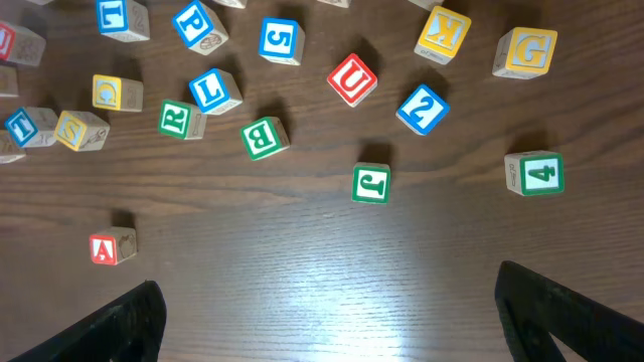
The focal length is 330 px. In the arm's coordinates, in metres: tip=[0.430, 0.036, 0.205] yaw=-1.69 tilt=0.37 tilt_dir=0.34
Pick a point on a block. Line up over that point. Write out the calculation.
Block: at (526, 45)
Going straight down, the gripper lands at: (356, 200)
Error right in the image ~ 0.123 m
Error up in the image ~ 0.118 m
Image right, in the arm's axes = (cos(yaw), sin(yaw)) = (cos(-1.69), sin(-1.69)) = (-0.119, -0.993)
Image up, in the arm's axes = (-sin(yaw), cos(yaw)) = (0.993, -0.119)
Move = error right * image right + error up * image up = 0.123 * (-0.119, -0.993) + 0.118 * (0.993, -0.119) = (0.103, -0.136) m
New position = tip + move = (0.430, 0.036) + (0.103, -0.136) = (0.533, -0.100) m
Distance to move = sqrt(0.103**2 + (-0.136)**2) = 0.171 m
Lined up to begin with (within 0.02 m)? 0.171 >= 0.02, so no
